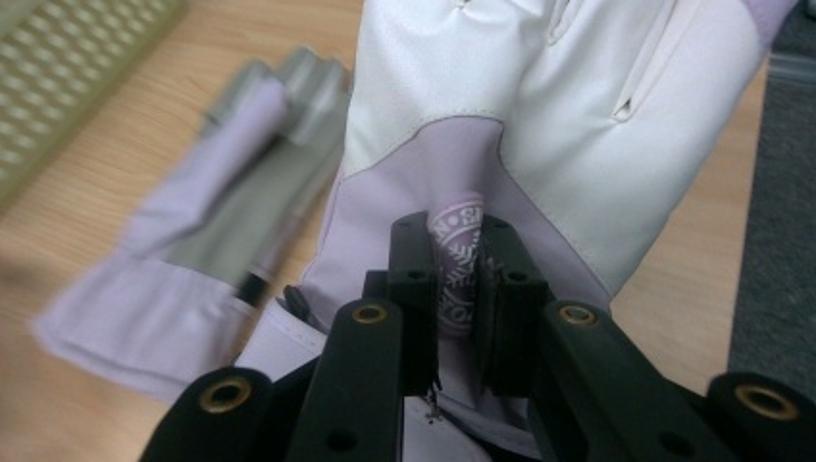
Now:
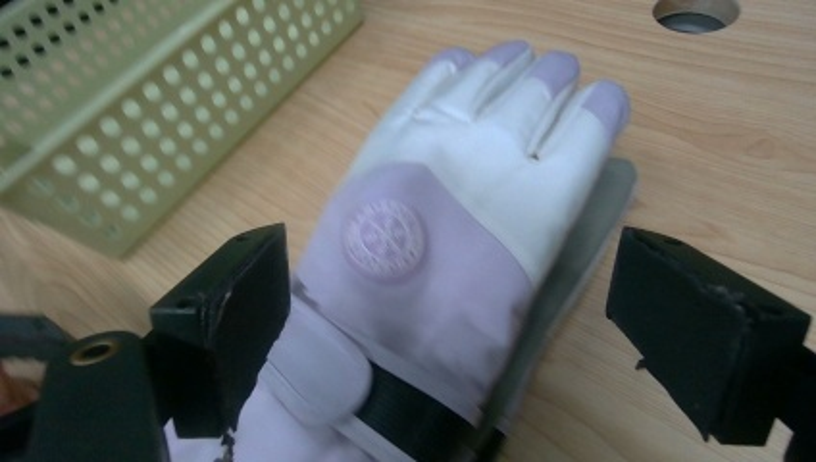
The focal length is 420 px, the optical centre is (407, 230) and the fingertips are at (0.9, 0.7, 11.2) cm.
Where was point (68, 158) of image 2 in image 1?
out of view
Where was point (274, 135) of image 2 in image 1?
[111, 112]
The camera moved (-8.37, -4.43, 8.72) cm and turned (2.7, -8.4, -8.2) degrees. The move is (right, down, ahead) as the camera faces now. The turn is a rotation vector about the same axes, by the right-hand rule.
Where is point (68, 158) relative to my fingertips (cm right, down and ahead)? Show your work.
Match in image 1: out of view, so can't triangulate
Depth by eye ≈ 21.6 cm
Right of the camera ≈ -17.6 cm
Down from the camera ≈ -3.7 cm
From the fingertips = (right, down, depth) − fingertips = (-17.6, -3.7, 21.6) − (0.9, 0.7, 11.2) = (-18.5, -4.4, 10.4) cm
Is that point where the fingertips would close? no
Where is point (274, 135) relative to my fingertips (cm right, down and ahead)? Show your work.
Match in image 1: (111, 112)
Lens distortion: small
Without the rotation = (111, 112) rotated by (-2.7, 8.4, 8.2) degrees = (214, 109)
Shift in x = 214 − 274 = -60 px
Pixels from centre = 214 − 407 = -193 px
Depth = (focal length × move right − pixels from centre × move ahead) ÷ shift = (420 × (-8.37) − (-193) × 8.72) ÷ (-60) = (-3515.4 − (-1682.96)) ÷ (-60) = -1832.44 ÷ (-60) = 30.5 cm
Right of the camera = (x − centre x) × depth ÷ focal length = (274 − 407) × 30.5 ÷ 420 = -9.7 cm
Down from the camera = (y − centre y) × depth ÷ focal length = (135 − 230) × 30.5 ÷ 420 = -6.9 cm
From the fingertips = (right, down, depth) − fingertips = (-9.7, -6.9, 30.5) − (0.9, 0.7, 11.2) = (-10.6, -7.6, 19.3) cm
Is that point where the fingertips would close? no
